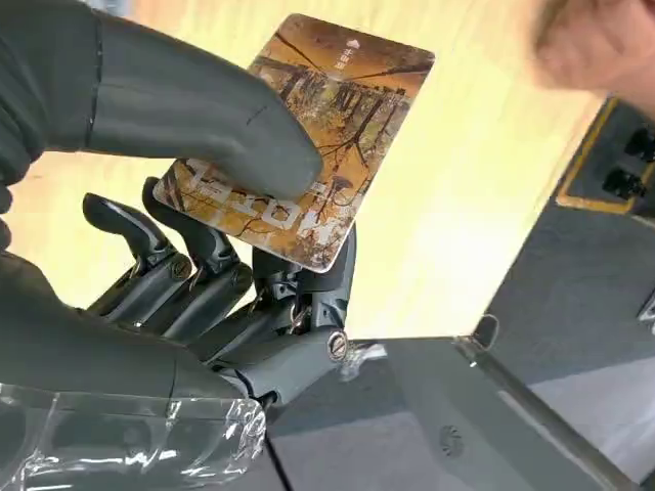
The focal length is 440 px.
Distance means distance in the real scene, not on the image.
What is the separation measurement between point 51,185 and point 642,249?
9.490 ft

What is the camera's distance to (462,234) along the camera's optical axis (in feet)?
1.374

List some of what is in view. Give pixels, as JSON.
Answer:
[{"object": "card", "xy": [313, 129]}]

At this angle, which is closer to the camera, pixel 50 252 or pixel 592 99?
pixel 50 252

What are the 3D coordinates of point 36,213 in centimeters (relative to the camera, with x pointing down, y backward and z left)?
(-1.8, -24.2, 16.4)

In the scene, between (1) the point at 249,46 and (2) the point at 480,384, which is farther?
(2) the point at 480,384

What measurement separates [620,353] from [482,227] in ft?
10.892

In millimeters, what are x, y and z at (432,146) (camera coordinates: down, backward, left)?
(-77, -348, -82)

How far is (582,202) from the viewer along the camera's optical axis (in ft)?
6.191

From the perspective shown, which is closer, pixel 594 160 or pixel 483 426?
pixel 483 426

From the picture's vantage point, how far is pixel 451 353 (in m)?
1.485

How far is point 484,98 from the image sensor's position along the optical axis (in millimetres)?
347

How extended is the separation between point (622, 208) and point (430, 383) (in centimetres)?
140.9

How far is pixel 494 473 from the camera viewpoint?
1.125 m

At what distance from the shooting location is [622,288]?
2.590 m

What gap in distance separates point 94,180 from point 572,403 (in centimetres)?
359.5

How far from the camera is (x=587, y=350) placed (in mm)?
2786

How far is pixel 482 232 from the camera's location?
431 mm
